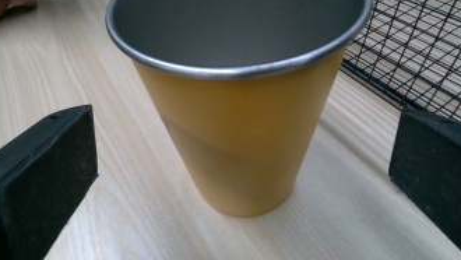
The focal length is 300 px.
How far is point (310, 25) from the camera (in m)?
0.13
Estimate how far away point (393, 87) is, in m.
0.21
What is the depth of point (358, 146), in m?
0.18
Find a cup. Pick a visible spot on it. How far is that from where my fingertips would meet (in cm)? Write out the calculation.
Where the fingertips would meet: pixel (235, 109), depth: about 11.2 cm
Cup: pixel (238, 77), depth: about 7.3 cm
Ahead = object depth - fingertip depth = 7.3 - 11.2 = -3.9 cm
Right of the fingertips: about -0.3 cm
Down from the fingertips: about -1.0 cm
Total distance = sqrt(ahead^2 + right^2 + down^2) = sqrt((-3.9)^2 + (-0.3)^2 + (-1.0)^2) = 4.0 cm
